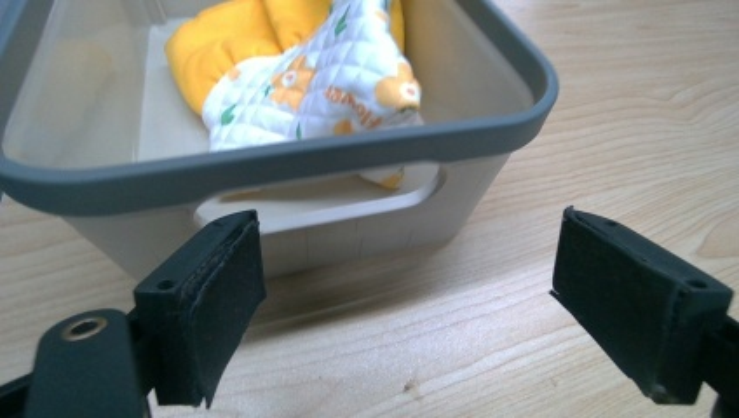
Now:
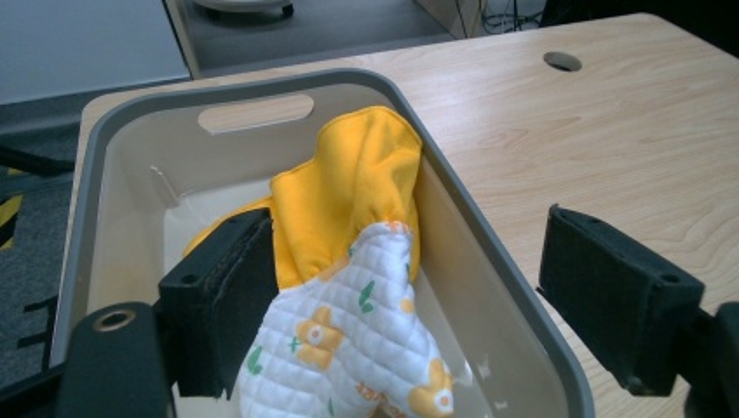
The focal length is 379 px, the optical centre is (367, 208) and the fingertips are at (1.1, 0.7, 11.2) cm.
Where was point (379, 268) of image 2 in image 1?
out of view
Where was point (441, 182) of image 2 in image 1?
out of view
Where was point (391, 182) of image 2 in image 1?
out of view
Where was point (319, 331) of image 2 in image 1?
[294, 75]
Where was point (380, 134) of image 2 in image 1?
out of view
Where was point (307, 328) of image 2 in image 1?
[282, 75]
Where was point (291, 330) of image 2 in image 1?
[267, 81]
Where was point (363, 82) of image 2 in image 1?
out of view
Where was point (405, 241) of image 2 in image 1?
out of view
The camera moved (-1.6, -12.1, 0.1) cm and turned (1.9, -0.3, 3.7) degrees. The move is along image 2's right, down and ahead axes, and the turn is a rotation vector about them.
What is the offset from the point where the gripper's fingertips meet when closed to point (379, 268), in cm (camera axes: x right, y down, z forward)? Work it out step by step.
In image 1: out of view, so can't triangulate
Depth by eye ~ 17.6 cm
Right of the camera = (x - centre x) * depth / focal length = (379 - 367) * 17.6 / 379 = 0.6 cm
Down from the camera = (y - centre y) * depth / focal length = (268 - 208) * 17.6 / 379 = 2.8 cm
From the fingertips = (right, down, depth) - fingertips = (0.6, 2.8, 17.6) - (1.1, 0.7, 11.2) = (-0.5, 2.1, 6.4) cm
Is that point where the fingertips would close? no
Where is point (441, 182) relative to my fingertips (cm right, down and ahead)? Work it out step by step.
In image 1: out of view, so can't triangulate
Depth by eye ~ 22.5 cm
Right of the camera = (x - centre x) * depth / focal length = (441 - 367) * 22.5 / 379 = 4.4 cm
Down from the camera = (y - centre y) * depth / focal length = (182 - 208) * 22.5 / 379 = -1.5 cm
From the fingertips = (right, down, depth) - fingertips = (4.4, -1.5, 22.5) - (1.1, 0.7, 11.2) = (3.3, -2.2, 11.3) cm
Is that point where the fingertips would close? no
